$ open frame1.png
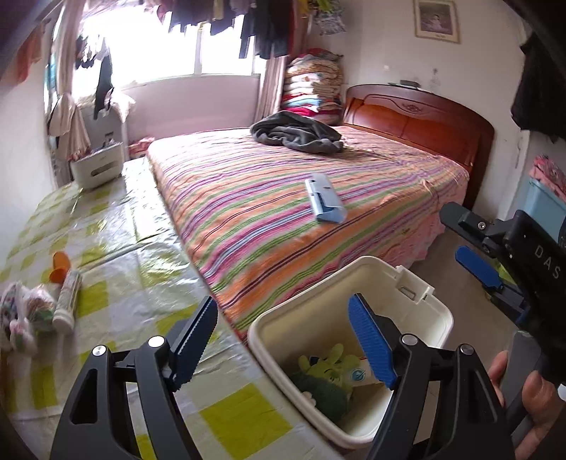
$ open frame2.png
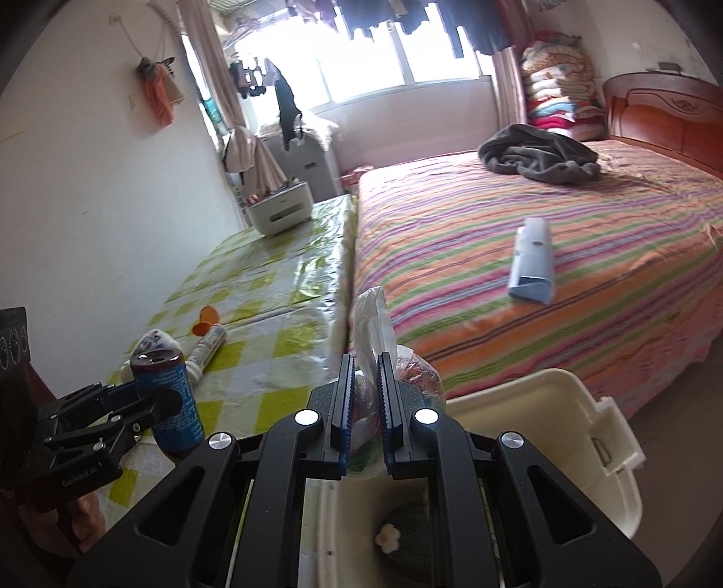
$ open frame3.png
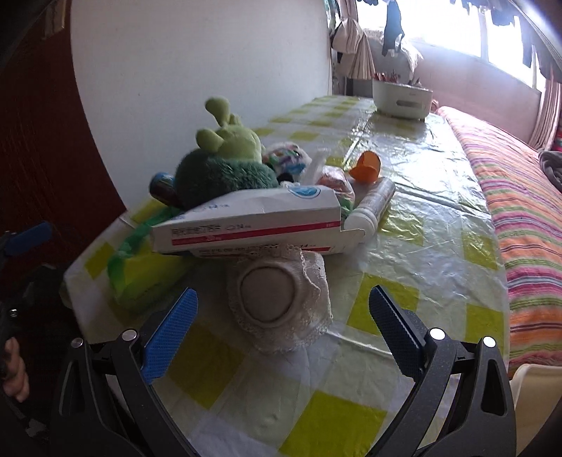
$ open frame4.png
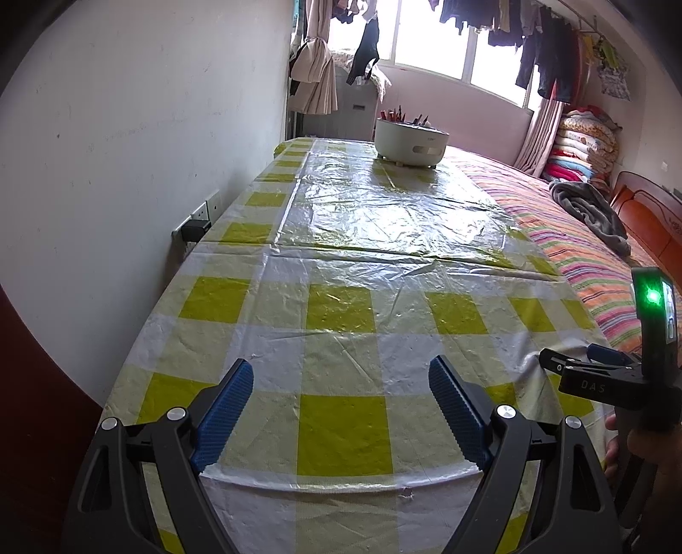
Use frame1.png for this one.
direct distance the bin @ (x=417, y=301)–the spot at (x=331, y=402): 18.0cm
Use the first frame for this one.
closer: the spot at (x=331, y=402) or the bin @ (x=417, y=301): the spot at (x=331, y=402)
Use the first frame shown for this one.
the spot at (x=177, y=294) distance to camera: 23.4cm
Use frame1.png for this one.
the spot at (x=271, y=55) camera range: 186.4cm
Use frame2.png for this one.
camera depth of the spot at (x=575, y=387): 16.7cm
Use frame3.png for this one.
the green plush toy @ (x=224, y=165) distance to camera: 17.5cm
